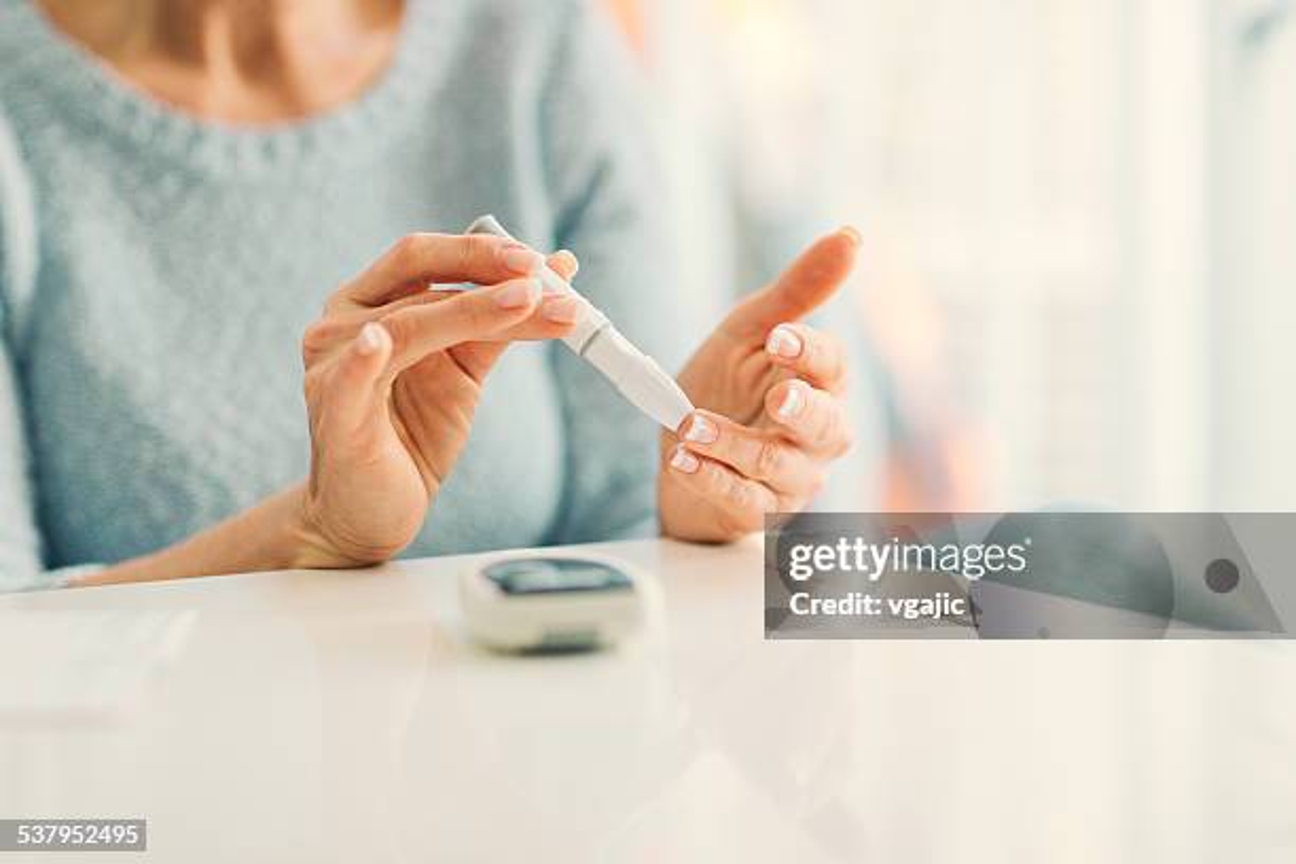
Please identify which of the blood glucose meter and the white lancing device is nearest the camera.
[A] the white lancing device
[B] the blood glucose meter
[B]
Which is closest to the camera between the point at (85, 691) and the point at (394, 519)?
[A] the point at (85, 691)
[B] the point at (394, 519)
[A]
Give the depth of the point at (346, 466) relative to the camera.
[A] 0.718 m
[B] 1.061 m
[A]
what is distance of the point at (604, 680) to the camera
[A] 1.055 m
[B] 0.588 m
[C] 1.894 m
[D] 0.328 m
[B]
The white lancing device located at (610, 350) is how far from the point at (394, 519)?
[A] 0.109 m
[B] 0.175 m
[A]
